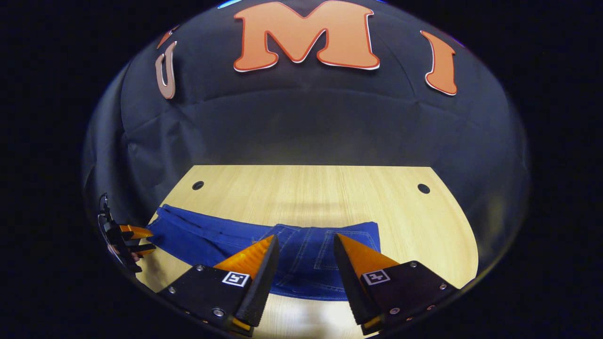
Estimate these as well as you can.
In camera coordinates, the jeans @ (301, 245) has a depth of twenty-nine centimetres.
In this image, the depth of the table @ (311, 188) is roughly fifty centimetres.
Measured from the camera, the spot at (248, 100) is thirty-seven centimetres away.
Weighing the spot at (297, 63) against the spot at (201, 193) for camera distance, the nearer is the spot at (297, 63).
